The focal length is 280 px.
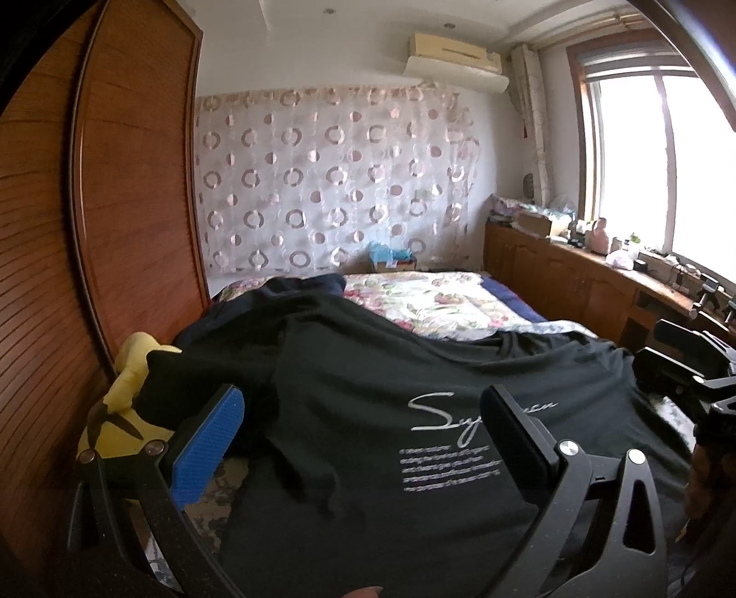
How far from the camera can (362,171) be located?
1.910m

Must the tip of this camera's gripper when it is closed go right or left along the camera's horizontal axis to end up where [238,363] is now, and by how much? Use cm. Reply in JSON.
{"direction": "left", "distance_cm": 11.3}

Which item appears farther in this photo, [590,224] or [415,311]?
[590,224]

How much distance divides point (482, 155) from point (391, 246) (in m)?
1.112

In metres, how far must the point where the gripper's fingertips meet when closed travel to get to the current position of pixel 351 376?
0.157

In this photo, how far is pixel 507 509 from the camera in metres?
0.175

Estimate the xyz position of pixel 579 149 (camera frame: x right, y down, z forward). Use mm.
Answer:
(1566, -1149, 1331)

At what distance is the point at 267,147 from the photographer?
172.5 centimetres

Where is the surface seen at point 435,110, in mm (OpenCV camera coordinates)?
(573, -1537, 1745)

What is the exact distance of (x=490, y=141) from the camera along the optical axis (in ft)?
6.192

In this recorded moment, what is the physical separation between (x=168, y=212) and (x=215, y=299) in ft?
1.905

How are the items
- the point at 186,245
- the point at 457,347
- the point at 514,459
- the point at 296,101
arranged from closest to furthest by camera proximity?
1. the point at 514,459
2. the point at 457,347
3. the point at 186,245
4. the point at 296,101

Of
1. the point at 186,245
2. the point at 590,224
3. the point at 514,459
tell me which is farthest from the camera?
the point at 590,224

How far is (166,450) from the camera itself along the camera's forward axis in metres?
0.063

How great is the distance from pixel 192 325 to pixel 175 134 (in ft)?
2.599

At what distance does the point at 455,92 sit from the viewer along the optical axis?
1683mm

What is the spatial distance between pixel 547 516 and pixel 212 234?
230.3 cm

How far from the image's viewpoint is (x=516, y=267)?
1854 millimetres

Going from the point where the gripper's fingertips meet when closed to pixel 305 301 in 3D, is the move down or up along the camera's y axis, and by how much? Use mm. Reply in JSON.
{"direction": "up", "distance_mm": 45}

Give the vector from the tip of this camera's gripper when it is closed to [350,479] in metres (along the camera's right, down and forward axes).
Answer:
(-0.008, 0.108, 0.080)

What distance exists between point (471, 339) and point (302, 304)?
285 mm

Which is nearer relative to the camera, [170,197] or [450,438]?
[450,438]

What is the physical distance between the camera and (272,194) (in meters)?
1.879

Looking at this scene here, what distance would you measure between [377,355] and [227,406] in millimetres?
246

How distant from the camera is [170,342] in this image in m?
0.861

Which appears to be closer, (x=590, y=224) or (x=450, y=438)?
(x=450, y=438)

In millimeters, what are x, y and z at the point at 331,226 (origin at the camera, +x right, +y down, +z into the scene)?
(-219, -622, 2047)
